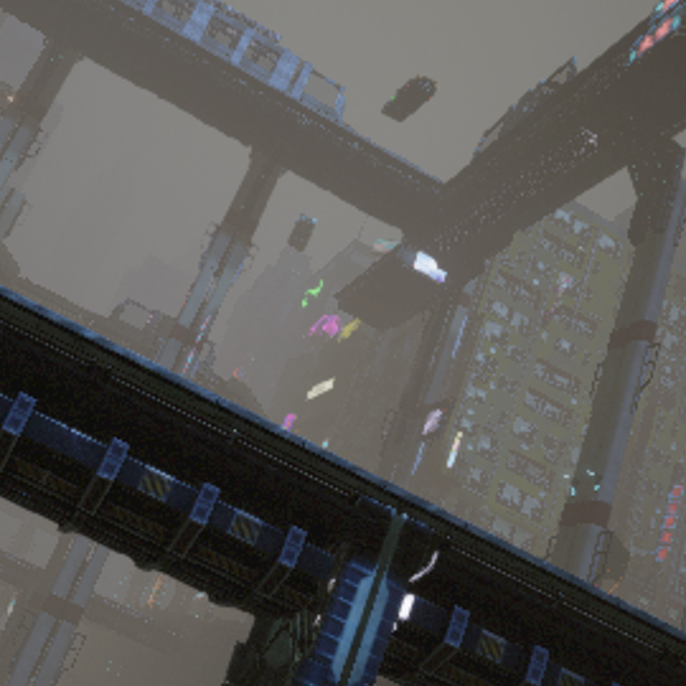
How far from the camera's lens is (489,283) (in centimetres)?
7614

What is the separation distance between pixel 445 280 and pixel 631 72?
2101 cm

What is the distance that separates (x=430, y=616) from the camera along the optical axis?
11.5 meters

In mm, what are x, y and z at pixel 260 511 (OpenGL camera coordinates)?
(-1208, -2365, -11150)

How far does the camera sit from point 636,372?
39318mm

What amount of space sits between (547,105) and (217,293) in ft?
69.8

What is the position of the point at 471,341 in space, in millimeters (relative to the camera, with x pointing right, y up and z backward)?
(10034, -155, -72661)

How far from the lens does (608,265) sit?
82564 millimetres

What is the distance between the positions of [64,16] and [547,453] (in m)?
51.1

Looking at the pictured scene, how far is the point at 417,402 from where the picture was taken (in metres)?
56.1

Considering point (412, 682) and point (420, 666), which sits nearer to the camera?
point (420, 666)

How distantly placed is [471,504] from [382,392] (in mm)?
15169

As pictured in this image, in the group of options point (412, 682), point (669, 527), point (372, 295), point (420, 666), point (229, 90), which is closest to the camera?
point (420, 666)

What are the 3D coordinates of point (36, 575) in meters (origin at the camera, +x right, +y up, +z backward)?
(-23.70, -18.02, -58.46)

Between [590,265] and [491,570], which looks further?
[590,265]

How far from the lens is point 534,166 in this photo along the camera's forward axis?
48.5 meters

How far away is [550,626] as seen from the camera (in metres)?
12.1

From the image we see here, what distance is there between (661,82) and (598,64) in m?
2.95

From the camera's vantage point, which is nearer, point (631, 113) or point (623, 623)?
point (623, 623)

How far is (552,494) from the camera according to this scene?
72780 millimetres

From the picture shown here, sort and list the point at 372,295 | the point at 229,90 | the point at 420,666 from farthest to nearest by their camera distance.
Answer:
the point at 372,295
the point at 229,90
the point at 420,666

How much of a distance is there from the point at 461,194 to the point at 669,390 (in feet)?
126

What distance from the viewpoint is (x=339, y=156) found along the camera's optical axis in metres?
52.8
